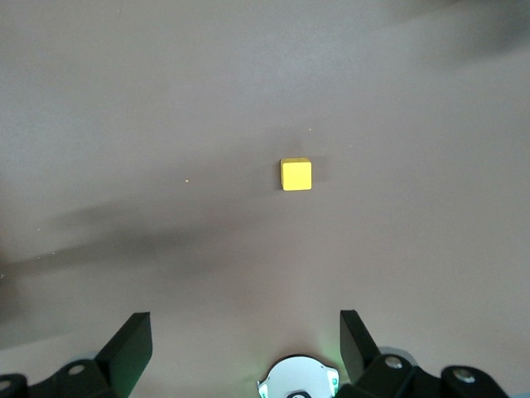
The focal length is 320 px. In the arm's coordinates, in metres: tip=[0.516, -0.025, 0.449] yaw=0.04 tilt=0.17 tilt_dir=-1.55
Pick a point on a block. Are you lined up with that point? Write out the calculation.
Block: at (296, 174)
Going straight down, the gripper lands at: (258, 164)
Error right in the image ≈ 0.065 m
Error up in the image ≈ -0.010 m
Image right, in the arm's axes = (cos(yaw), sin(yaw)) = (cos(0.04), sin(0.04)) = (0.999, 0.040)
Image up, in the arm's axes = (-sin(yaw), cos(yaw)) = (-0.040, 0.999)
Move = error right · image right + error up · image up = 0.065 · (0.999, 0.040) + (-0.010) · (-0.040, 0.999) = (0.065, -0.007) m
Goal = tip + move = (0.516, -0.025) + (0.065, -0.007) = (0.581, -0.032) m
Distance to move = √(0.065² + (-0.007)²) = 0.065 m
Lined up (within 0.02 m)? 0.065 ≥ 0.02, so no
